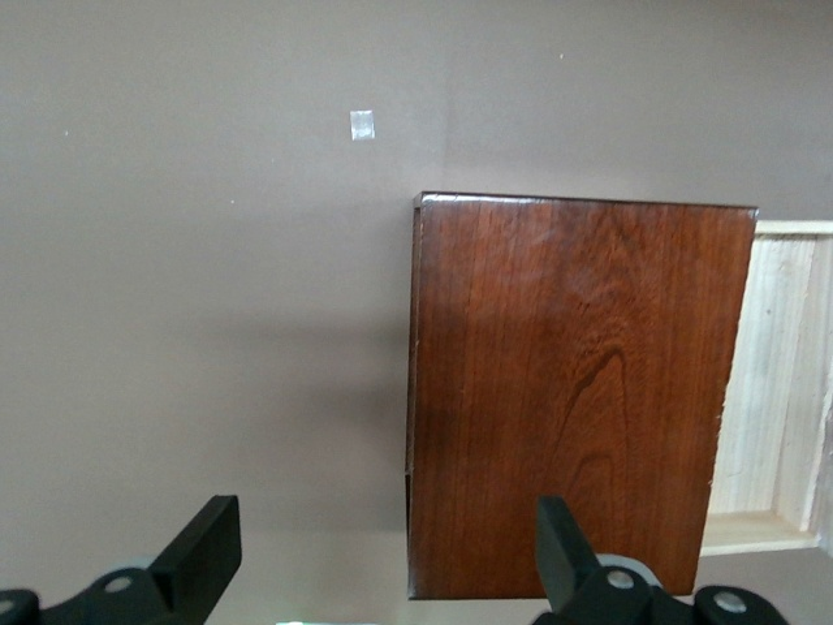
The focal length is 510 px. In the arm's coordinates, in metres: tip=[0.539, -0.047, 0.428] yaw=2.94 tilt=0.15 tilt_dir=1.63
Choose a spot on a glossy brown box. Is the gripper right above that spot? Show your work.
Glossy brown box: pixel (574, 322)
Going straight down, the gripper lands at: (397, 287)
Gap right in the image ≈ 0.138 m
Gap up in the image ≈ 0.004 m
Image right, in the arm's axes = (cos(yaw), sin(yaw)) = (cos(2.94), sin(2.94)) = (-0.980, 0.200)
Image up, in the arm's axes = (-sin(yaw), cos(yaw)) = (-0.200, -0.980)
Move = gap right × image right + gap up × image up = 0.138 × (-0.980, 0.200) + 0.004 × (-0.200, -0.980) = (-0.136, 0.024) m
Target = tip + move = (0.539, -0.047) + (-0.136, 0.024) = (0.403, -0.023) m
Length of the move = √((-0.136)² + 0.024²) = 0.138 m
Lined up (within 0.02 m)? 0.138 ≥ 0.02, so no
